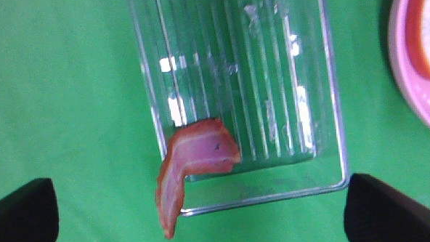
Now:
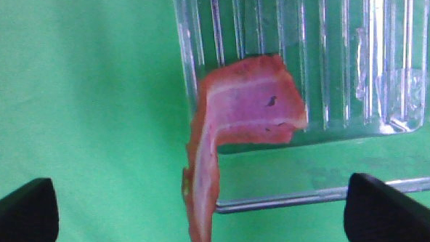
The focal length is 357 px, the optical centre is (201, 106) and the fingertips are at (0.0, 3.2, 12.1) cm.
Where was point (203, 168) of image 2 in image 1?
[170, 190]
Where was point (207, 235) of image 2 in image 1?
[172, 224]
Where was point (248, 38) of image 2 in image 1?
[199, 109]
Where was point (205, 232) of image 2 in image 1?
[171, 223]
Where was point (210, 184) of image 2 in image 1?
[176, 199]
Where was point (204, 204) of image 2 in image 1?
[170, 210]
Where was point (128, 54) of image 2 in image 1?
[124, 124]
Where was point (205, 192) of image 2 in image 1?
[171, 203]
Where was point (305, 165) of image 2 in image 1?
[240, 185]
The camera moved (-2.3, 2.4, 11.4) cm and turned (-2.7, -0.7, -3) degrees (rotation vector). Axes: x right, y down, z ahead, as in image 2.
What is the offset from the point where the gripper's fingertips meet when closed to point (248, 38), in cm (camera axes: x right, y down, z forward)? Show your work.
Same point in image 1: (199, 109)
Lens distortion: small
Without the rotation = (199, 109) rotated by (2.7, 0.7, 3) degrees = (204, 92)
Parallax in y = 92 - 38 = 54 px
Pixels from centre = 92 - 106 = -14 px
Depth = (focal length * move down - pixels from centre * move ahead) / parallax = (357 * 2.4 - (-14) * 11.4) / 54 = (856.8 - (-159.6)) / 54 = 1016.4 / 54 = 18.8 cm
Right of the camera = (x - centre x) * depth / focal length = (248 - 201) * 18.8 / 357 = 2.5 cm
Down from the camera = (y - centre y) * depth / focal length = (38 - 106) * 18.8 / 357 = -3.6 cm
From the fingertips = (right, down, depth) - fingertips = (2.5, -3.6, 18.8) - (0.0, 3.2, 12.1) = (2.5, -6.8, 6.7) cm
If I closed now, would that point be between the fingertips? no
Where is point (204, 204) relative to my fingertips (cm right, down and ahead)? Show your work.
Same point in image 1: (170, 210)
Lens distortion: small
Without the rotation = (170, 210) rotated by (2.7, 0.7, 3) degrees = (170, 190)
Parallax in x = 170 - 204 = -34 px
Pixels from centre = 170 - 201 = -31 px
Depth = (focal length * move right - pixels from centre * move ahead) / parallax = (357 * (-2.3) - (-31) * 11.4) / (-34) = (-821.1 - (-353.4)) / (-34) = -467.7 / (-34) = 13.8 cm
Right of the camera = (x - centre x) * depth / focal length = (204 - 201) * 13.8 / 357 = 0.1 cm
Down from the camera = (y - centre y) * depth / focal length = (204 - 106) * 13.8 / 357 = 3.8 cm
From the fingertips = (right, down, depth) - fingertips = (0.1, 3.8, 13.8) - (0.0, 3.2, 12.1) = (0.1, 0.6, 1.7) cm
If I closed now, would that point be between the fingertips? maybe
